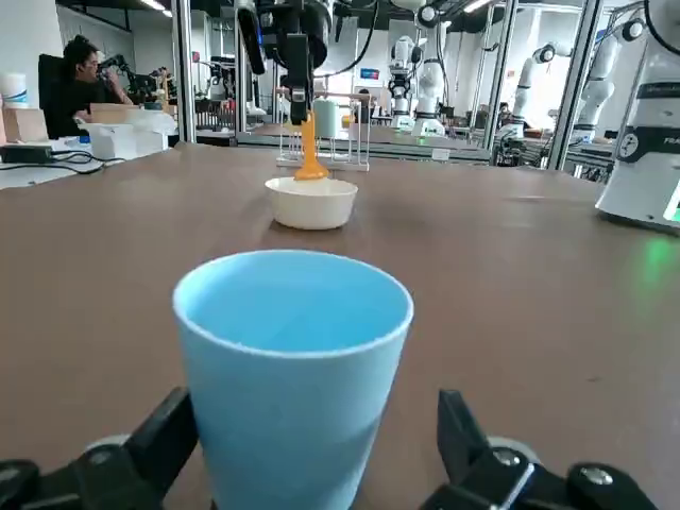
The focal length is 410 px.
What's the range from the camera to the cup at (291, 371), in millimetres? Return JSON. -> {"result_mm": 104}
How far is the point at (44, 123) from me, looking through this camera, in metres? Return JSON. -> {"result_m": 1.217}
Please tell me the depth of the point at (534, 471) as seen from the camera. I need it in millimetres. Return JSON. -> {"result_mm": 95}
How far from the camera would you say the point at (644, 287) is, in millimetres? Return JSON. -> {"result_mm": 403}
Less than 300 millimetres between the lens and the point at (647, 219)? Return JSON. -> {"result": false}
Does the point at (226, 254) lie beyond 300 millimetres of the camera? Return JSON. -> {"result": true}
